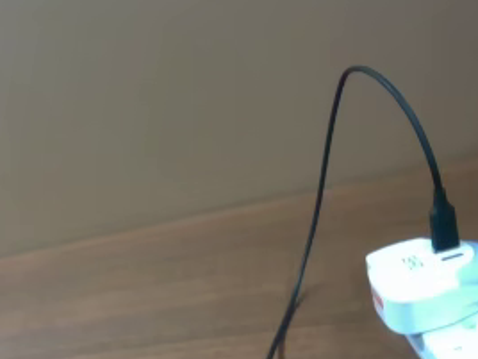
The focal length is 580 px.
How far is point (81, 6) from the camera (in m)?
0.568
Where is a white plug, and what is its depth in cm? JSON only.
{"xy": [432, 288], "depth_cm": 31.7}
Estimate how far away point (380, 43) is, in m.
0.532
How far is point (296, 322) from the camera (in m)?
0.419
